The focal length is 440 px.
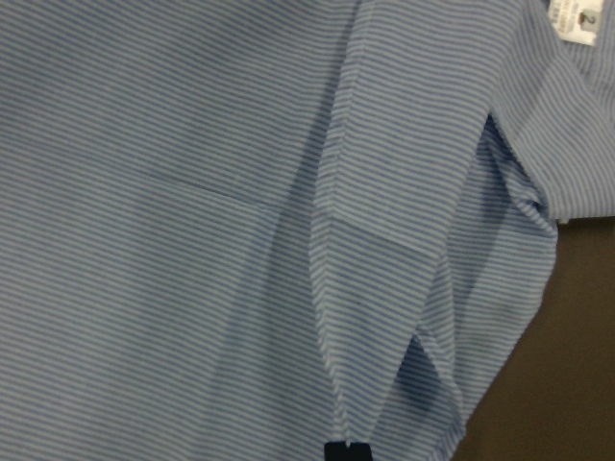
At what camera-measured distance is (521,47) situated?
0.633 ft

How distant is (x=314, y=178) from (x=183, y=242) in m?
0.061

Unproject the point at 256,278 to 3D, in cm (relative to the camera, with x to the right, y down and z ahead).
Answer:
(-2.2, 2.0, 18.5)

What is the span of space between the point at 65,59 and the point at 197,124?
59 millimetres

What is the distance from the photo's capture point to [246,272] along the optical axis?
0.185 m

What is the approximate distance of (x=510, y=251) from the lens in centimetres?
19.4

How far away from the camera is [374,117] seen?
180mm

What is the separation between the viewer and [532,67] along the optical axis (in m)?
0.195

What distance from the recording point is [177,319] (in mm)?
182

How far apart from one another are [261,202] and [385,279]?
60 mm

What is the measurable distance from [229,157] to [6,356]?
120 mm

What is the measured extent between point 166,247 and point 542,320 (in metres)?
0.167

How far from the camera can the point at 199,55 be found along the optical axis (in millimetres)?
186

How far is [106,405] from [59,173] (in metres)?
0.096

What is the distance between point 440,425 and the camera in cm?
18.8

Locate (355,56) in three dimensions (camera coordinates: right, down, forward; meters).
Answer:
(0.019, -0.071, 0.183)

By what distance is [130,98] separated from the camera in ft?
0.606

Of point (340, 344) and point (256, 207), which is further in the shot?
point (256, 207)

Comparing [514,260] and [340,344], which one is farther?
[514,260]

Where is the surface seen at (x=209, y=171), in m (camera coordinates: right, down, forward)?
(-0.042, -0.024, 0.186)
